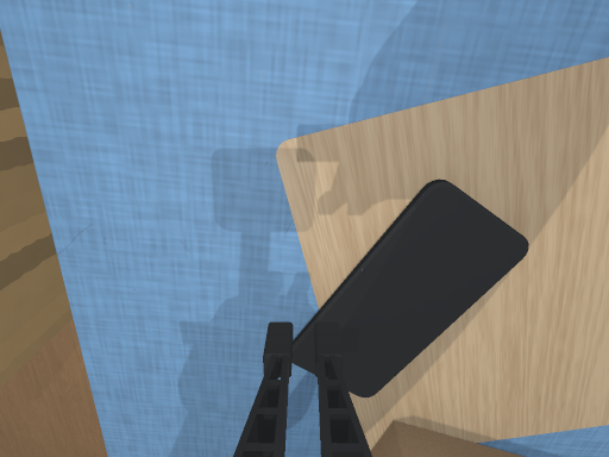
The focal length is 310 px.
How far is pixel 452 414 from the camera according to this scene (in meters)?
0.25

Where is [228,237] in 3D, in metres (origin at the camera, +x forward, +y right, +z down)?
(0.194, -0.046, 0.005)

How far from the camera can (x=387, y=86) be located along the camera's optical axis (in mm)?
158

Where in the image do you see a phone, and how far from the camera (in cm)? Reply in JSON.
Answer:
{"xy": [414, 285], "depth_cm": 19.5}

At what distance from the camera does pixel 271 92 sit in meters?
0.16

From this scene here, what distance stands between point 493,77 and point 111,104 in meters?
0.19

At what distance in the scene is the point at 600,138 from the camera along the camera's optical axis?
0.545 ft

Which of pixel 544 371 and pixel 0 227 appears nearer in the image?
pixel 544 371

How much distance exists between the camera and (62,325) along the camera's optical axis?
61.8cm

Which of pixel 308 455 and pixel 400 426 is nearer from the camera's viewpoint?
pixel 400 426

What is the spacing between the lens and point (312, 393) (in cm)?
24.7

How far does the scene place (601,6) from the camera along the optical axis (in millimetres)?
144

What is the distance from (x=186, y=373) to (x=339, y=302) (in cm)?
13.5

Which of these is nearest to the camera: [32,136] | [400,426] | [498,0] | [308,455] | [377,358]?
[498,0]

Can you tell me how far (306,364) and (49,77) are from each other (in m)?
0.23

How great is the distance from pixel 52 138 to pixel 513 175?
0.832 ft

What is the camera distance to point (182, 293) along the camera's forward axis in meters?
0.21

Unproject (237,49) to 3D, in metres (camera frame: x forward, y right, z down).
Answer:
(0.153, -0.033, -0.087)
